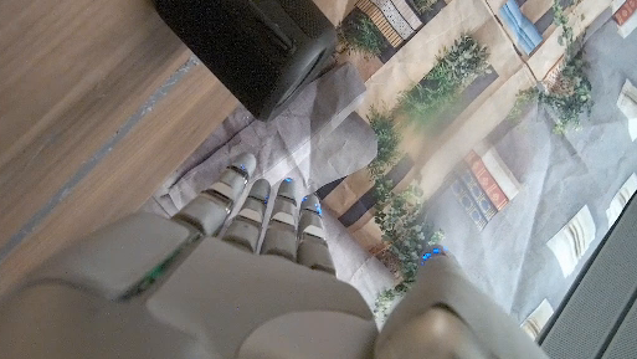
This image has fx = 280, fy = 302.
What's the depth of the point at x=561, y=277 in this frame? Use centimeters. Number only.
67.4
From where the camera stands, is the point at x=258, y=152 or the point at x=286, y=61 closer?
point at x=286, y=61
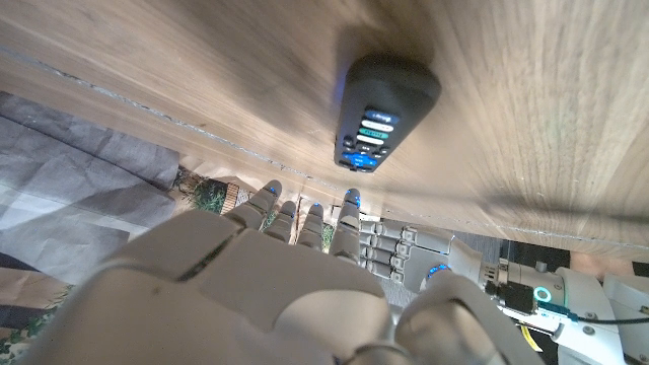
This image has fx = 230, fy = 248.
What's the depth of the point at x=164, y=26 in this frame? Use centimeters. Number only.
11.8
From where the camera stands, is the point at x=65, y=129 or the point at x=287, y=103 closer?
point at x=287, y=103
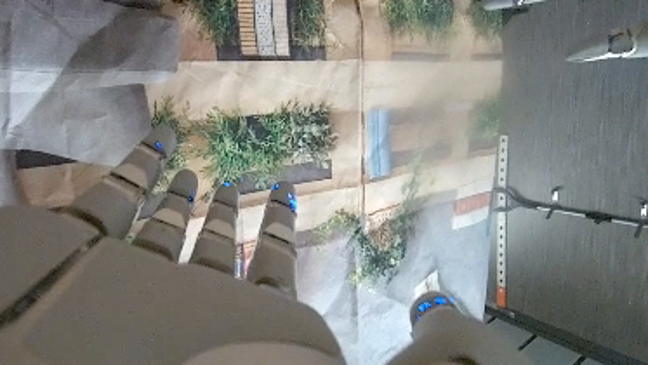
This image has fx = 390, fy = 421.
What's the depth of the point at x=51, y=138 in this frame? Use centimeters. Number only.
42.4
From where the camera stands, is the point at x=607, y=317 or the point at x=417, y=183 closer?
point at x=417, y=183
